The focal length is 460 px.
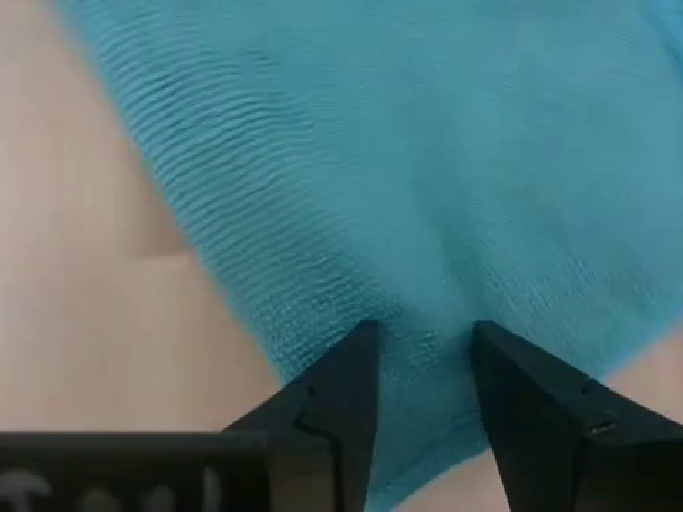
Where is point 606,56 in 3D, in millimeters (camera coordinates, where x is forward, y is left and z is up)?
(114, -69, 52)

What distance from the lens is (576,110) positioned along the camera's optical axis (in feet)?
0.369

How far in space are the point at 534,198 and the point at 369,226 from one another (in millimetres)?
42

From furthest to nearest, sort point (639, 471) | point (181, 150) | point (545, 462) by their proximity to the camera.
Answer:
point (181, 150)
point (545, 462)
point (639, 471)

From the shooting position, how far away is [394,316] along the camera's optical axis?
0.345 ft

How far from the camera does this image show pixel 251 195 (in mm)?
106

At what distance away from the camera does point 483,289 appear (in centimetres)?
10.8

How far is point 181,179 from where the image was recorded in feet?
0.350

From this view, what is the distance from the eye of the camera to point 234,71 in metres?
0.109

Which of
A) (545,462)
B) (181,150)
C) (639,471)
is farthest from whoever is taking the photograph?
(181,150)

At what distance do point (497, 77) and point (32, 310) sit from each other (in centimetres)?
12.4

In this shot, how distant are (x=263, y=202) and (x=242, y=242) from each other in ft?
0.033

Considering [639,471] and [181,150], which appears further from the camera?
[181,150]

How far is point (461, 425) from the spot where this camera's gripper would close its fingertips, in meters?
0.022

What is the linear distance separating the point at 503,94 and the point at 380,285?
0.057 m

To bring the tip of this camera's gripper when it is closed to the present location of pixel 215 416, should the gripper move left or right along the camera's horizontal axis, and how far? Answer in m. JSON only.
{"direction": "left", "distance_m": 0.049}

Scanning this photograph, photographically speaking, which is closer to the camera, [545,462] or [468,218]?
[545,462]

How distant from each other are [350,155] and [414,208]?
19 millimetres

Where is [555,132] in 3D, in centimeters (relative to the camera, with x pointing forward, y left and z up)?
(11.2, -5.4, 3.1)

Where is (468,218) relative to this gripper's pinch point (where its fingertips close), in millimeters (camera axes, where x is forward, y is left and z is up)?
(1, -10, 28)

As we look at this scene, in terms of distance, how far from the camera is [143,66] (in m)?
0.108

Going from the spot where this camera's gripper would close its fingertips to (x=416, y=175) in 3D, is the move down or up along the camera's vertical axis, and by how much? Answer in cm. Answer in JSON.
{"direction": "up", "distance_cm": 3.8}

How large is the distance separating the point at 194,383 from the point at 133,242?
0.036 m

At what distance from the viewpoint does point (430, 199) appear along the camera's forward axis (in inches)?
4.30

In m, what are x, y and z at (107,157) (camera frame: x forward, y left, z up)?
(0.115, 0.055, 0.024)

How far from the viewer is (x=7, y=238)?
114 millimetres

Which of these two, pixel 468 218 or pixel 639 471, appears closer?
pixel 639 471
